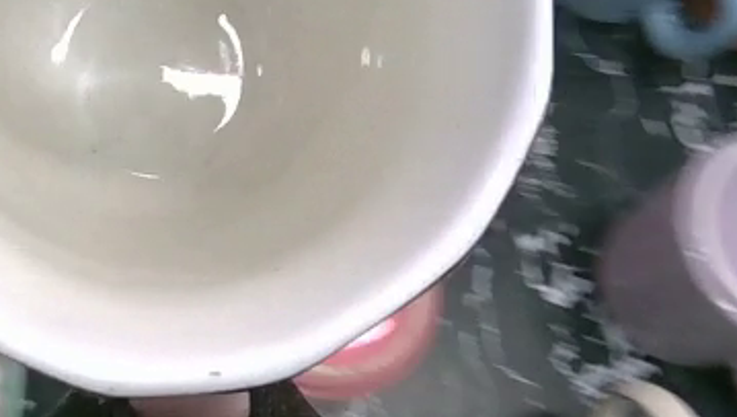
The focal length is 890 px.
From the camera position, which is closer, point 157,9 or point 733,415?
point 157,9

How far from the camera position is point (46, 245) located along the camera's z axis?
0.318 feet

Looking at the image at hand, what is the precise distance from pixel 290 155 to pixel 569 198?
1.331 feet

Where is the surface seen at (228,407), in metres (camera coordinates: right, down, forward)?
(-0.017, 0.025, 0.108)

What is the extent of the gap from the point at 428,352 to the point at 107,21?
1.174 ft

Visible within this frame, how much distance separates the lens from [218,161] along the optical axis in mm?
115

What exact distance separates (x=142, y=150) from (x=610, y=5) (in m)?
0.459

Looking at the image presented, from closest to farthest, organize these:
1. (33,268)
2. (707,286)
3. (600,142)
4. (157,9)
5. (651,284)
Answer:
(33,268) → (157,9) → (707,286) → (651,284) → (600,142)

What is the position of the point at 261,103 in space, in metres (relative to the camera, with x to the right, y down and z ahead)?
(-0.014, -0.014, 0.116)

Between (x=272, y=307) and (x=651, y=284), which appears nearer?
(x=272, y=307)

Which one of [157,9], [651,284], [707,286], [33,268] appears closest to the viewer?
[33,268]

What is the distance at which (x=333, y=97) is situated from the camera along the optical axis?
112 millimetres

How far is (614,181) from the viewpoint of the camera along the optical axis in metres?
0.513

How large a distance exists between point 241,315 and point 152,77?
3.6 centimetres

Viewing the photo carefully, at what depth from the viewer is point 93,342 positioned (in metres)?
0.089

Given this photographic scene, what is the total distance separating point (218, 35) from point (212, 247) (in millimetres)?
28

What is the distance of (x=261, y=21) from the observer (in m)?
0.115

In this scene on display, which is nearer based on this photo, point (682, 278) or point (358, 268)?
point (358, 268)

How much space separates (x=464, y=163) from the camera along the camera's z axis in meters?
0.097

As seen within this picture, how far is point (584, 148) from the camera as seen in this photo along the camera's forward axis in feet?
1.689

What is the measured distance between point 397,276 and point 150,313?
27 millimetres

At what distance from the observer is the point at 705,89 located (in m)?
0.551

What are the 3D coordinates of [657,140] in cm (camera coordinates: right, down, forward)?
(15.6, -3.7, 53.0)
